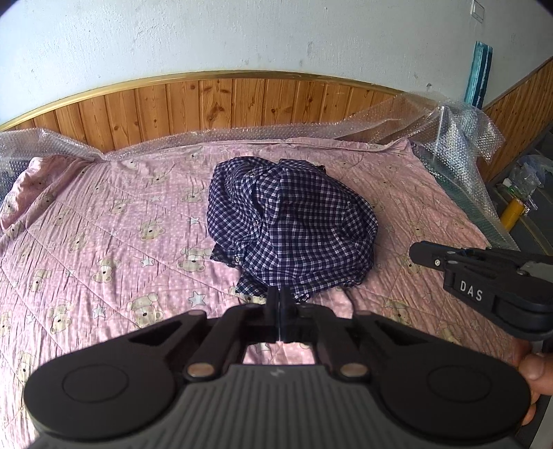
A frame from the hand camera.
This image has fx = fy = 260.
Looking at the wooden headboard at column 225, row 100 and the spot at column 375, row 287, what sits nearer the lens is the spot at column 375, row 287.
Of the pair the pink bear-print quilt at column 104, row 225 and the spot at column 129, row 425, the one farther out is the pink bear-print quilt at column 104, row 225.
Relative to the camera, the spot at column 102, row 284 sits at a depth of 34.1 cm.
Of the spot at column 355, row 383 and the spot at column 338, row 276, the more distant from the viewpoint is the spot at column 338, row 276.
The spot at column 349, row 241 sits 37.5 cm from the camera.
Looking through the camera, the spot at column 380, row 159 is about 69.5 cm away.
